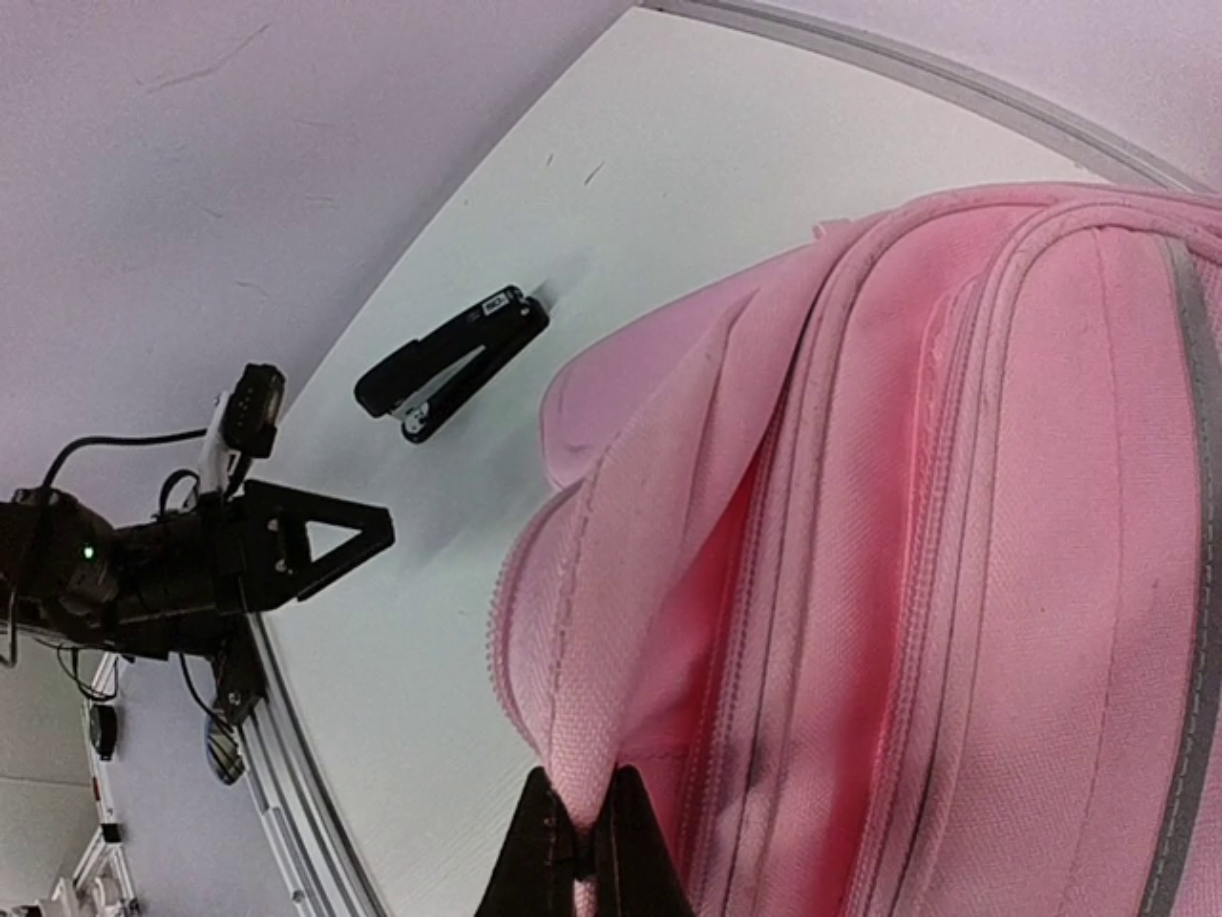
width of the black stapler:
5.8 cm
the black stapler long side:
14.0 cm
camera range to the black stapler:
48.2 cm
